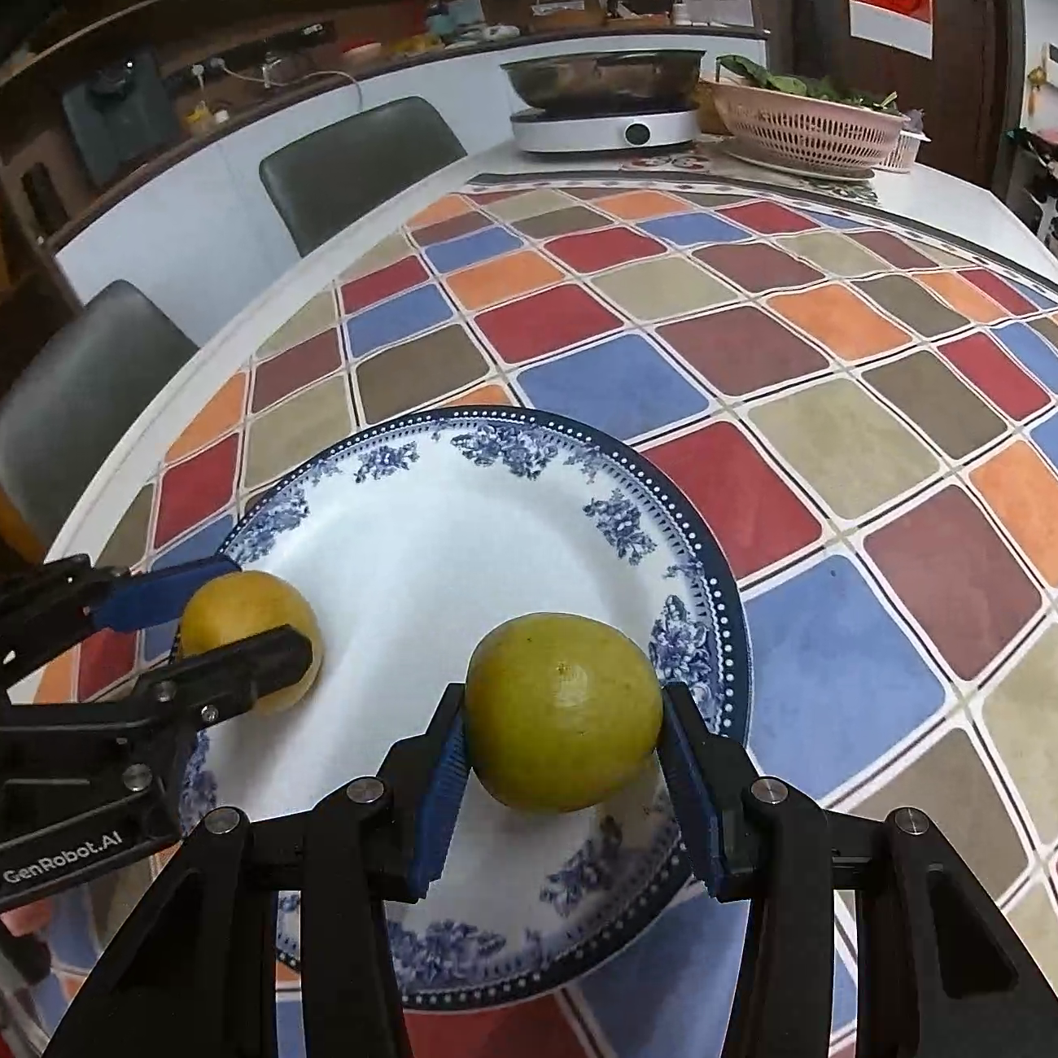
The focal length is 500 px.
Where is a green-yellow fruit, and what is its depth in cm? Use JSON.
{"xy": [560, 696], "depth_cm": 10.0}
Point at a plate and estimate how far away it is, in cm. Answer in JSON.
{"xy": [434, 526], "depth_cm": 18.6}
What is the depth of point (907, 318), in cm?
23.3
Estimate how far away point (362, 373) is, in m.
0.262
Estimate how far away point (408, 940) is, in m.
0.107
